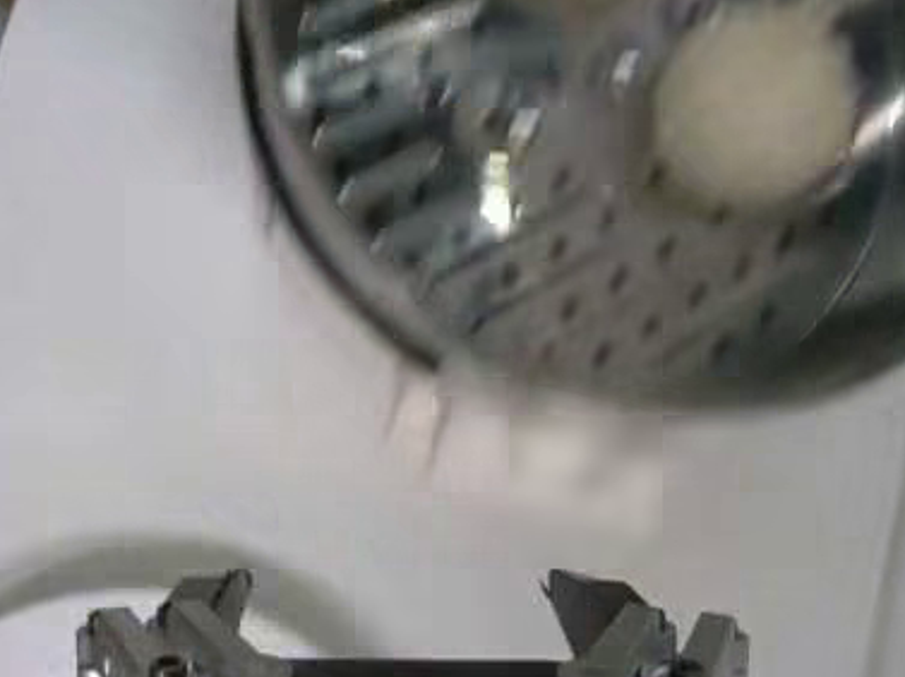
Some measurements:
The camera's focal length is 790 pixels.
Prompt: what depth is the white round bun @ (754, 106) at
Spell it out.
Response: Two hundred eighty-nine millimetres

